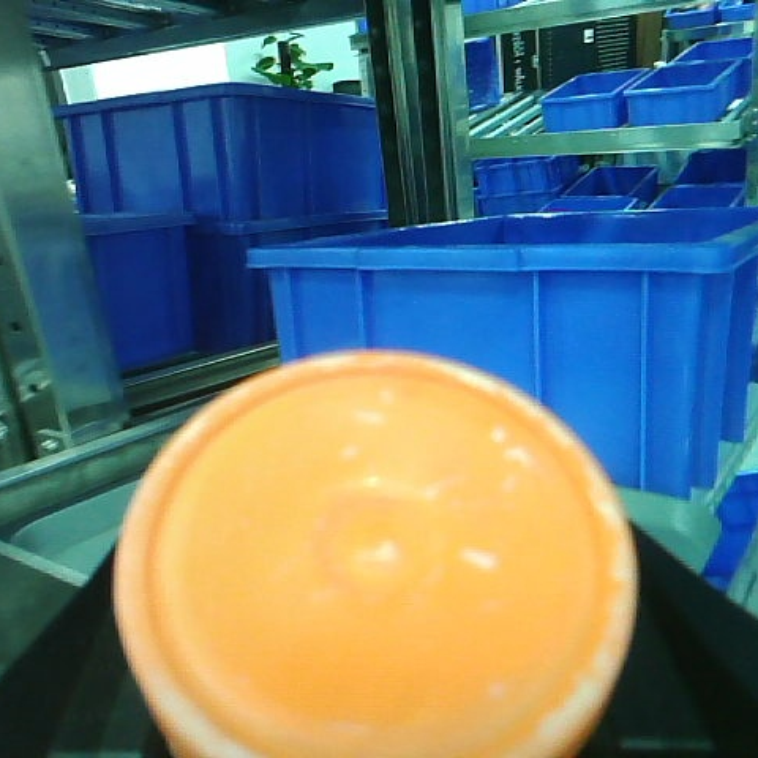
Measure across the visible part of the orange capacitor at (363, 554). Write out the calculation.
Real size ≈ 5.6 cm
Endpoints: (117, 554), (635, 554)
Size in the image = 635 - 117 = 518 px
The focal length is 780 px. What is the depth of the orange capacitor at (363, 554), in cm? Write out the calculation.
Depth = focal length * real size / size in the image = 780 * 5.6 / 518 = 8.4 cm
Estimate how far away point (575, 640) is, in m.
0.078
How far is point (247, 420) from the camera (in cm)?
9.4
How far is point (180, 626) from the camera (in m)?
0.079
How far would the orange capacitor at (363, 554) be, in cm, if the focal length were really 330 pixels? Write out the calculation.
Depth = focal length * real size / size in the image = 330 * 5.6 / 518 = 3.6 cm
